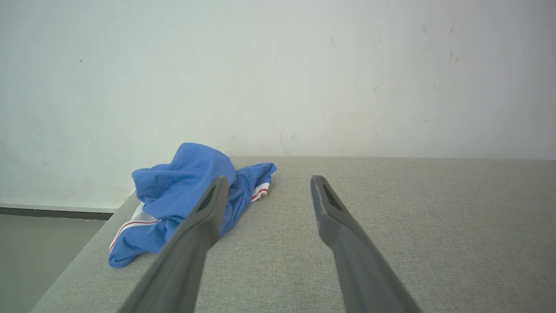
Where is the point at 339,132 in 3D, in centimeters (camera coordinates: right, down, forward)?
(17.1, -9.5, 60.2)

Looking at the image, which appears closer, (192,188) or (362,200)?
(192,188)

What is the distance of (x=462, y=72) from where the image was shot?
0.500 metres

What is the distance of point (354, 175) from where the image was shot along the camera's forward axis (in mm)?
396

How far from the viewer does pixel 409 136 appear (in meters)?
0.596

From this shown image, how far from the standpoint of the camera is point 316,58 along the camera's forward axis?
504 millimetres

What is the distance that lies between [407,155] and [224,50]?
22.67 inches

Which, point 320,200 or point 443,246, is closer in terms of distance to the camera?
point 320,200

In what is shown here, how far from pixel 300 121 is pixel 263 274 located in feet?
1.434

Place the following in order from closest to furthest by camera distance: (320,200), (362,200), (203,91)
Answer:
(320,200) → (362,200) → (203,91)

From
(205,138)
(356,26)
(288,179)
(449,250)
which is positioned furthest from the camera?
(205,138)

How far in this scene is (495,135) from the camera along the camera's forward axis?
577mm

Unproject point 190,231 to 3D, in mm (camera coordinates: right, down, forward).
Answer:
(-30, 22, 72)

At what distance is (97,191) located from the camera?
0.778 metres

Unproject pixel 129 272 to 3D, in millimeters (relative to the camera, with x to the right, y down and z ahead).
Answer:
(-180, 127, 251)

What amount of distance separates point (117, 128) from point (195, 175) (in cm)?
51.6

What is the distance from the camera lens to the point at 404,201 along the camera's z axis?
32.6 centimetres

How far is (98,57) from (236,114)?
375mm

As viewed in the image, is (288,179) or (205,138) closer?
(288,179)

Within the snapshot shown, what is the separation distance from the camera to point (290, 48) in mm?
496

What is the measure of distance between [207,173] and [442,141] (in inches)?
25.48

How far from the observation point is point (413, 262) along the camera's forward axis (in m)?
0.239

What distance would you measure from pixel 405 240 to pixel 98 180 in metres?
0.943
